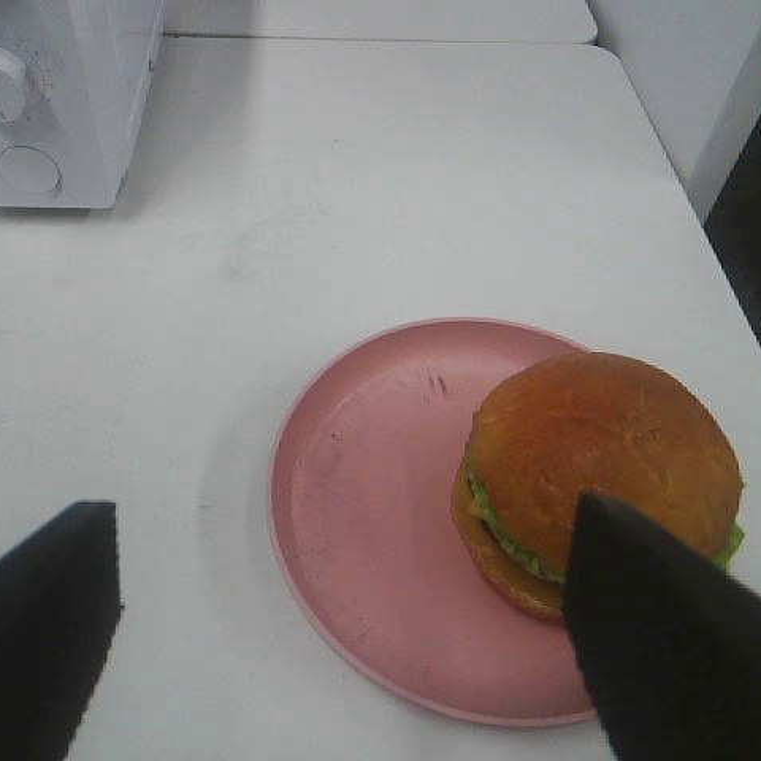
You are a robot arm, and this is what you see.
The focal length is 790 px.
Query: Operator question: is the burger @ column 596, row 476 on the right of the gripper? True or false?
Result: true
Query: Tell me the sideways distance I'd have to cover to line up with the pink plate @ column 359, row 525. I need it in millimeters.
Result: 12 mm right
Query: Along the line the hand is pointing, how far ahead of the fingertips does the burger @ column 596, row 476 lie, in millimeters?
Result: 161 mm
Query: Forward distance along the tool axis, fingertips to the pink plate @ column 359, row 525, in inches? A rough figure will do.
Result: 9 in
